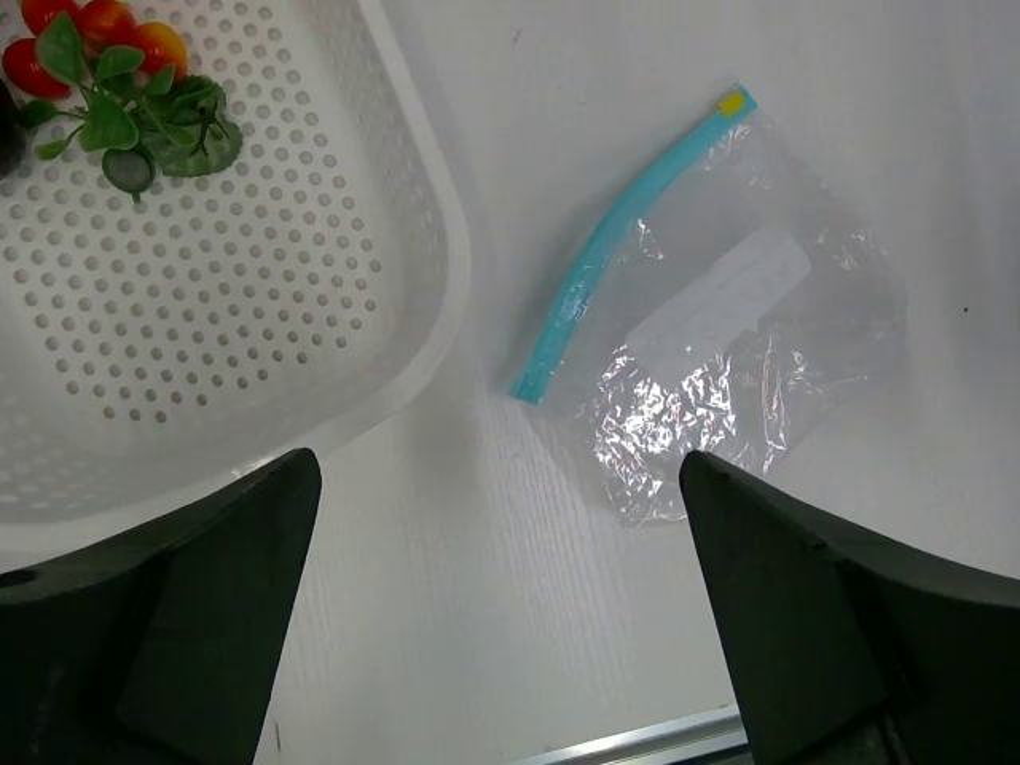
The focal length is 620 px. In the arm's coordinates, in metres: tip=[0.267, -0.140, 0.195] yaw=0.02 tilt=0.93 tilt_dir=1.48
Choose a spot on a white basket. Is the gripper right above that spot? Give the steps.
White basket: at (214, 325)
Spot straight below the gripper: (455, 443)
Error right in the image ~ -0.124 m
Error up in the image ~ 0.057 m
Image right, in the arm's axes = (cos(yaw), sin(yaw)) = (cos(0.02), sin(0.02)) = (1.000, 0.020)
Image up, in the arm's axes = (-sin(yaw), cos(yaw)) = (-0.020, 1.000)
Move = error right * image right + error up * image up = -0.124 * (1.000, 0.020) + 0.057 * (-0.020, 1.000) = (-0.125, 0.055) m
Goal = tip + move = (0.267, -0.140) + (-0.125, 0.055) = (0.142, -0.085) m
Length of the move = sqrt((-0.125)**2 + 0.055**2) = 0.137 m
Lined up (within 0.02 m)? 0.137 >= 0.02, so no
